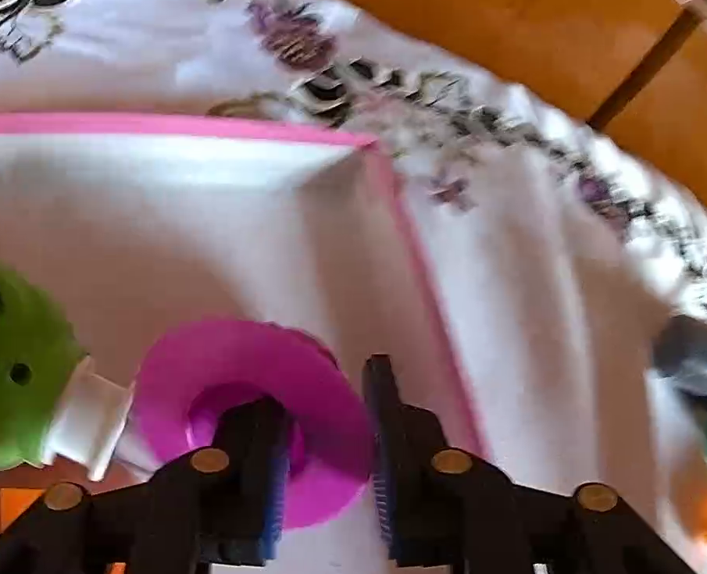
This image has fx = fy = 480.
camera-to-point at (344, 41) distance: 10 in
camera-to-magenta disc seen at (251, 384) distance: 4 in
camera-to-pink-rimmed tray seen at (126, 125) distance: 5 in
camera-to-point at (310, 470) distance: 4 in
